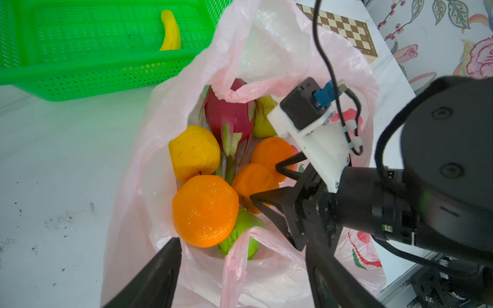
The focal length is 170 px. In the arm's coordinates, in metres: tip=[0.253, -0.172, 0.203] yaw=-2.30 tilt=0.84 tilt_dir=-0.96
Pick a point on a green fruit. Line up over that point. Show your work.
Green fruit: at (247, 220)
Spot straight below the gripper: (219, 234)
Error right in the picture: about 0.042 m
Error up in the picture: about 0.011 m
Picture right, in the arm's axes = (cos(yaw), sin(yaw)) = (cos(-2.30), sin(-2.30)) = (-0.666, -0.746)
Picture up, in the arm's axes = (-sin(yaw), cos(yaw)) = (0.746, -0.666)
Move = error right * picture right + error up * picture up = 0.042 * (-0.666, -0.746) + 0.011 * (0.746, -0.666) = (-0.020, -0.039) m
New position = tip + move = (0.253, -0.172) + (-0.020, -0.039) = (0.233, -0.211) m
Distance to move = sqrt((-0.020)^2 + (-0.039)^2) = 0.044 m
Already lined up (within 0.02 m)? 0.044 >= 0.02, so no
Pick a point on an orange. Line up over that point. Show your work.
Orange: at (206, 208)
Spot straight below the gripper: (219, 234)
Error right in the picture: about -0.015 m
Error up in the picture: about 0.024 m
Picture right, in the arm's axes = (cos(yaw), sin(yaw)) = (cos(-2.30), sin(-2.30)) = (-0.666, -0.746)
Picture up, in the arm's axes = (-sin(yaw), cos(yaw)) = (0.746, -0.666)
Move = error right * picture right + error up * picture up = -0.015 * (-0.666, -0.746) + 0.024 * (0.746, -0.666) = (0.028, -0.005) m
New position = tip + move = (0.253, -0.172) + (0.028, -0.005) = (0.281, -0.177) m
Distance to move = sqrt(0.028^2 + (-0.005)^2) = 0.028 m
Already lined up (within 0.02 m)? 0.028 >= 0.02, so no
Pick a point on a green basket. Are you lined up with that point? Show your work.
Green basket: at (79, 48)
Spot straight below the gripper: (219, 234)
Error right in the picture: about -0.238 m
Error up in the picture: about 0.270 m
Picture right, in the arm's axes = (cos(yaw), sin(yaw)) = (cos(-2.30), sin(-2.30)) = (-0.666, -0.746)
Picture up, in the arm's axes = (-sin(yaw), cos(yaw)) = (0.746, -0.666)
Move = error right * picture right + error up * picture up = -0.238 * (-0.666, -0.746) + 0.270 * (0.746, -0.666) = (0.360, -0.002) m
New position = tip + move = (0.253, -0.172) + (0.360, -0.002) = (0.613, -0.174) m
Distance to move = sqrt(0.360^2 + (-0.002)^2) = 0.360 m
Lined up (within 0.02 m)? 0.360 >= 0.02, so no
